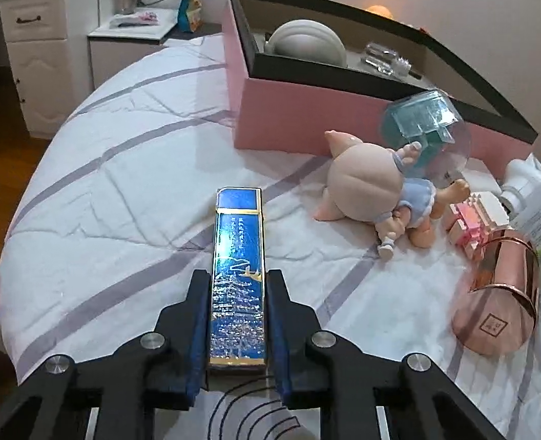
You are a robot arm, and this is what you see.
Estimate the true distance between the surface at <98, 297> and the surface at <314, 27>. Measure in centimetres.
about 17.6 cm
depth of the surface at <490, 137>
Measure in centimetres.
about 20.3 cm
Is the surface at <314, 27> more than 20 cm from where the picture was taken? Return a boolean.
false
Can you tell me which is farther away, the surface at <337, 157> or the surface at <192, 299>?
the surface at <337, 157>
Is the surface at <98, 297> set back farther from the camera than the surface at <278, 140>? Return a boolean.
false
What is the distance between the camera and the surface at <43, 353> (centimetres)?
about 8.4 cm
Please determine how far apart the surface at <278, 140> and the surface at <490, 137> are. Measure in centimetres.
about 17.6 cm
